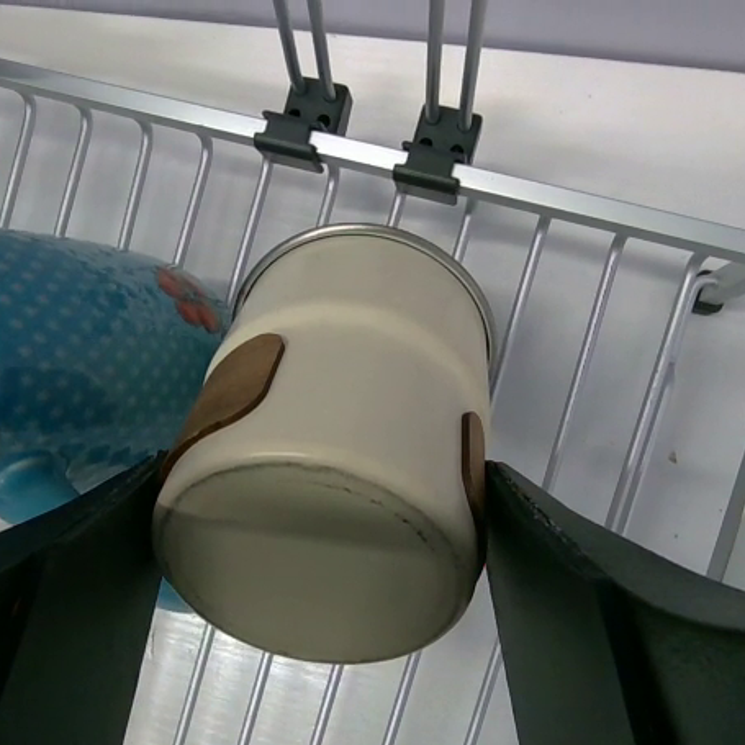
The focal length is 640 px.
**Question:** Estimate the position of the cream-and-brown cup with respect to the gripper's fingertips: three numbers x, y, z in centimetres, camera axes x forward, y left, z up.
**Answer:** -3.4, -0.6, 1.5

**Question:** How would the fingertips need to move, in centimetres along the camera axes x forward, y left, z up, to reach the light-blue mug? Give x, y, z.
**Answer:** -1.9, 6.0, 2.2

